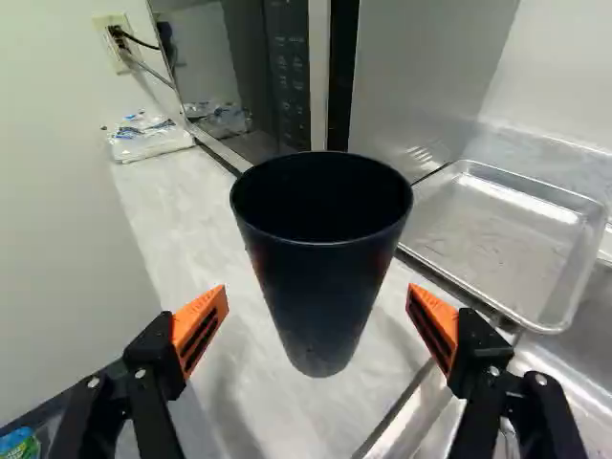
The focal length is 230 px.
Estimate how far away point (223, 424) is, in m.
0.184
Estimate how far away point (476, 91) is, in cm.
35.1
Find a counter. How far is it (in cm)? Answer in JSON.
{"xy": [172, 215], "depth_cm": 38.2}
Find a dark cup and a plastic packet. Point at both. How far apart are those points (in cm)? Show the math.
Dark cup: pixel (321, 259), depth ≈ 9.0 cm
Plastic packet: pixel (148, 135), depth ≈ 54.8 cm
Gap across the image ≈ 48.1 cm
Depth gap = 54.8 − 9.0 = 45.8 cm
Straight-line distance = √(gap across the image² + depth gap²) = √(48.1² + 45.8²) = 66.4 cm
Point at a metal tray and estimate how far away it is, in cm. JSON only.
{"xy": [501, 229], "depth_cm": 33.5}
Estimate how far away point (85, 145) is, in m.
0.555
